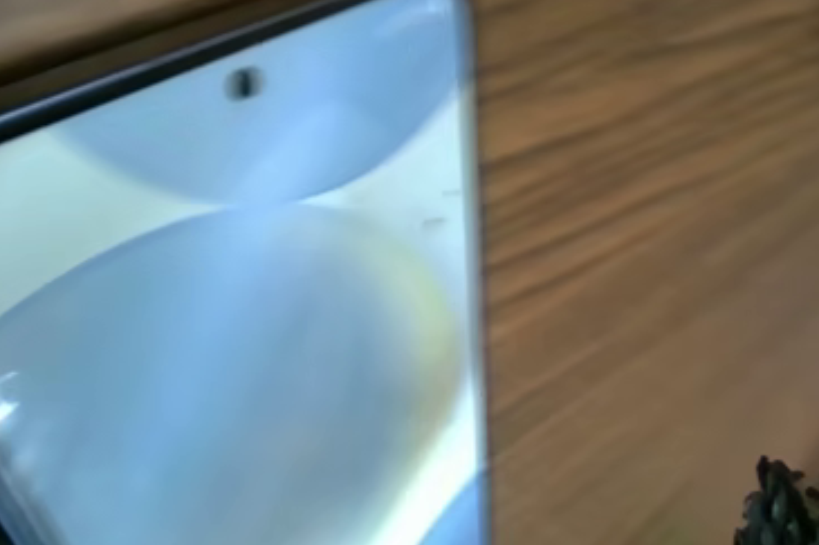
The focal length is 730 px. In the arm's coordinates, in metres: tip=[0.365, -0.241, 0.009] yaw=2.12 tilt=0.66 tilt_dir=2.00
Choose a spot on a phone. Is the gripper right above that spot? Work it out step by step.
Phone: pixel (169, 256)
Going straight down, the gripper lands at: (317, 419)
Error right in the picture ≈ -0.017 m
Error up in the picture ≈ 0.035 m
Picture right, in the arm's axes = (cos(yaw), sin(yaw)) = (cos(2.12), sin(2.12)) = (-0.522, 0.853)
Picture up, in the arm's axes = (-sin(yaw), cos(yaw)) = (-0.853, -0.522)
Move = error right × picture right + error up × picture up = -0.017 × (-0.522, 0.853) + 0.035 × (-0.853, -0.522) = (-0.021, -0.033) m
Target = tip + move = (0.365, -0.241) + (-0.021, -0.033) = (0.344, -0.274) m
Distance to move = √((-0.021)² + (-0.033)²) = 0.039 m
Lined up (within 0.02 m)? 0.039 ≥ 0.02, so no
